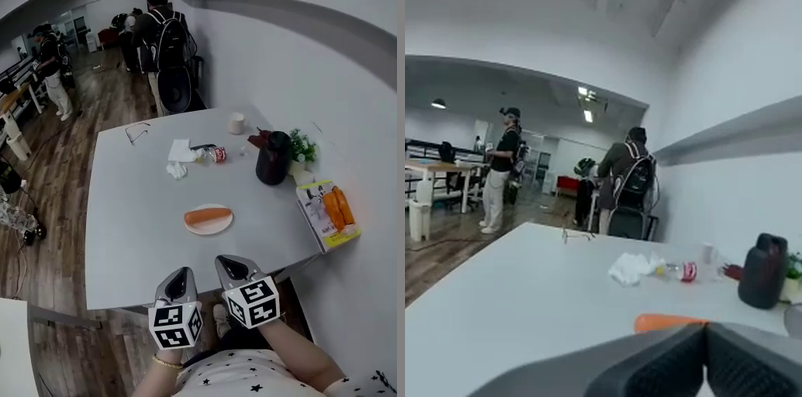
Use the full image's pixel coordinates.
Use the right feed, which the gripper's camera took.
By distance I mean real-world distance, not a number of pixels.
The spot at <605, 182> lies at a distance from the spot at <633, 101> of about five feet.
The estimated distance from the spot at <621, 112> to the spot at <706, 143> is eleven feet.
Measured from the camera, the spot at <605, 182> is six feet away.
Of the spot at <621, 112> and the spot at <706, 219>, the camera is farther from the spot at <621, 112>.
